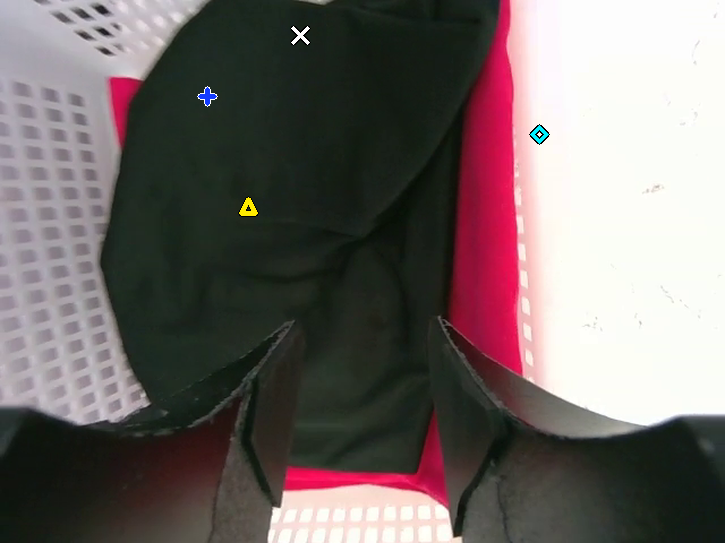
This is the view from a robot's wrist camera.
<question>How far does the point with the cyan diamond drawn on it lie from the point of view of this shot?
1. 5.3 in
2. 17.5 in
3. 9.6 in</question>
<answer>3</answer>
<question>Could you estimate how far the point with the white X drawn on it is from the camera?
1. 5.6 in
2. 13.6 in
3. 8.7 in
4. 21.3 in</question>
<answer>3</answer>
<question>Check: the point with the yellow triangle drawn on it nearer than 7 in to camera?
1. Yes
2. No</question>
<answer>2</answer>
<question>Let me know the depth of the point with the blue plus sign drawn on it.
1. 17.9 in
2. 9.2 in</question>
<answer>2</answer>
